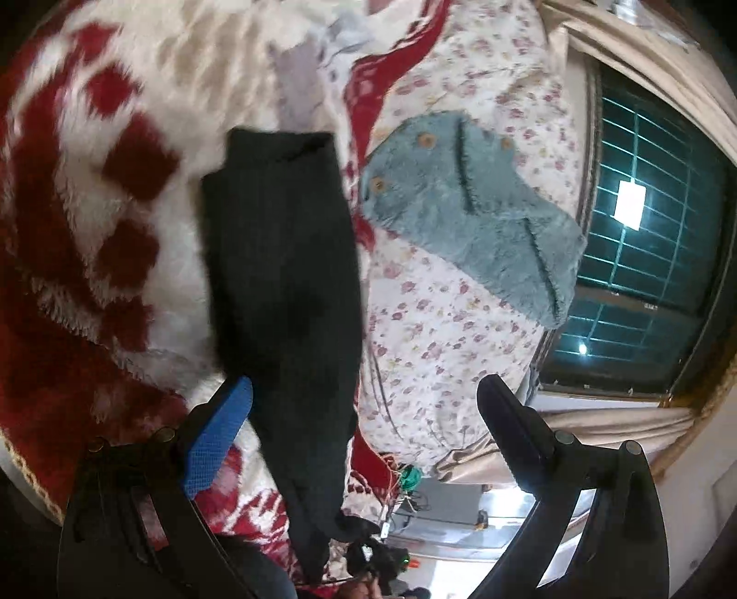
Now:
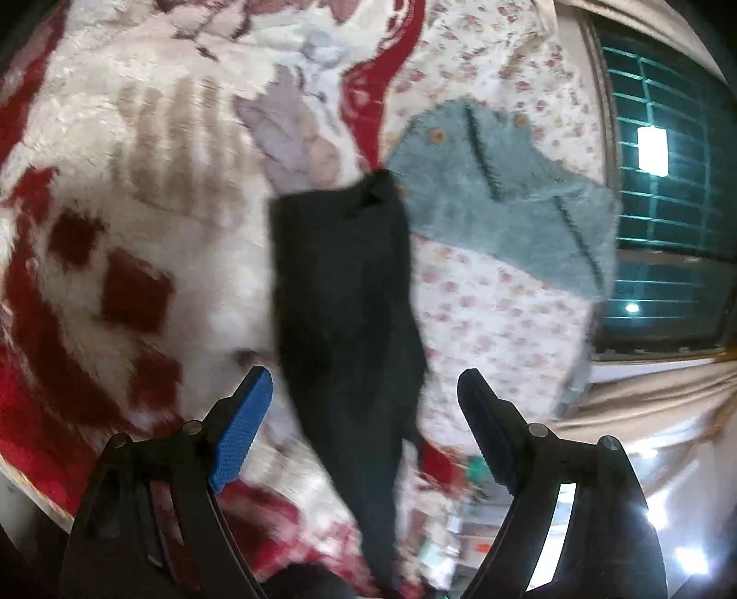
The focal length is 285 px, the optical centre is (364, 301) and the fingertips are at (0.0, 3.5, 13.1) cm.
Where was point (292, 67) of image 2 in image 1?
[318, 39]
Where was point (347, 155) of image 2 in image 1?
[341, 133]
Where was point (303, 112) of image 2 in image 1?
[316, 80]
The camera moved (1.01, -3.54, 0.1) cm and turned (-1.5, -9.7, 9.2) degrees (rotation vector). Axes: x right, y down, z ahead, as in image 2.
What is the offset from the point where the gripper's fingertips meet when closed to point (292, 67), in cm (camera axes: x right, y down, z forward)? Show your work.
Same point in image 1: (318, 39)
Lens distortion: too large to triangulate
Depth by eye ~ 16.4 cm
Right of the camera ~ -5.8 cm
Down from the camera ~ -18.6 cm
From the fingertips = (right, down, depth) - fingertips = (-5.8, -18.6, 16.4) - (0.0, 3.5, 13.1) = (-5.8, -22.1, 3.3) cm
Would closing now pinch that exact spot? no
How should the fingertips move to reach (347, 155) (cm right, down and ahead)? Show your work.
Same point in image 1: (341, 133)
Lens distortion: too large to triangulate
Depth by eye ~ 26.0 cm
Right of the camera ~ -1.8 cm
Down from the camera ~ -14.8 cm
From the fingertips = (right, down, depth) - fingertips = (-1.8, -14.8, 26.0) - (0.0, 3.5, 13.1) = (-1.8, -18.3, 12.9) cm
Would closing now pinch that exact spot? no
